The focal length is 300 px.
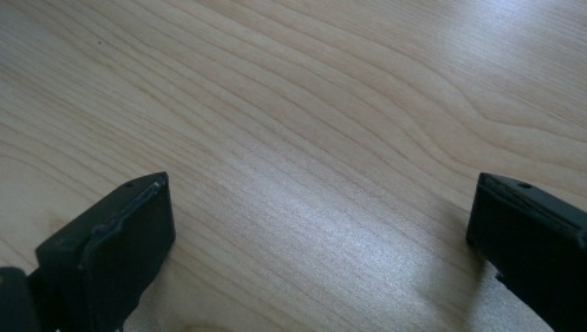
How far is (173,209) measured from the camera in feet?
0.33

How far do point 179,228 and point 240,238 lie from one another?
21mm

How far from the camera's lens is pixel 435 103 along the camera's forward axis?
4.76 inches

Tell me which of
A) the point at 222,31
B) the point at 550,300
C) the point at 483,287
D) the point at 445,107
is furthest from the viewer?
the point at 222,31

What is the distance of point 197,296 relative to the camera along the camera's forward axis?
90 millimetres

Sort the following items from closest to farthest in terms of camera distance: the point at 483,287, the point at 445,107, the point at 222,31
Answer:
the point at 483,287 < the point at 445,107 < the point at 222,31

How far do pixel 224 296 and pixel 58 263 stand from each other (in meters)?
0.05

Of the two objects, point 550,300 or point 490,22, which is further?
point 490,22

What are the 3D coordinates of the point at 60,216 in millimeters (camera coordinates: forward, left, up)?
(101, 79, -17)

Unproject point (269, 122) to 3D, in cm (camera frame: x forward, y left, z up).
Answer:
(11.7, 0.9, 1.7)

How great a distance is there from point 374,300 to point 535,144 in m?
0.09

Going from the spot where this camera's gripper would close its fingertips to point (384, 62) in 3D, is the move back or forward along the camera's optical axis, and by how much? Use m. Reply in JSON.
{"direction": "forward", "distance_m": 0.018}

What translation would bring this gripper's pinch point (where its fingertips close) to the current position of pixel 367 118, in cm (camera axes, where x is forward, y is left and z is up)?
(0.5, -2.0, 2.7)

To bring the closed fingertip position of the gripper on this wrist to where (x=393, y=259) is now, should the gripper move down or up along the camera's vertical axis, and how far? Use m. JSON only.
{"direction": "down", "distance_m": 0.021}

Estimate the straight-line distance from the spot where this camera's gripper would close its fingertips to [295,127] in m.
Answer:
0.03

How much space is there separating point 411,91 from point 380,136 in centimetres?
2.7

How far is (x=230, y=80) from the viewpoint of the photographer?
0.13 meters

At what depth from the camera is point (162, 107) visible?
4.77 inches

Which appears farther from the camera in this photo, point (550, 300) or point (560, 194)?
point (560, 194)

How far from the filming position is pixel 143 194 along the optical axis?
0.229 ft

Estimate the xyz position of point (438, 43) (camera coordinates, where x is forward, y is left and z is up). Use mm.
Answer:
(135, -66, 56)

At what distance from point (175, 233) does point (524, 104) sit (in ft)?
0.46

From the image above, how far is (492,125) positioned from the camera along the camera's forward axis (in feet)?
0.38

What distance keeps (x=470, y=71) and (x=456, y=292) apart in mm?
92

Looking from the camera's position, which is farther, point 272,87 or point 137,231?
point 272,87

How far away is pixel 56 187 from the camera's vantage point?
10.6cm

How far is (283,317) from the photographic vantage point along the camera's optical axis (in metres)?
0.09
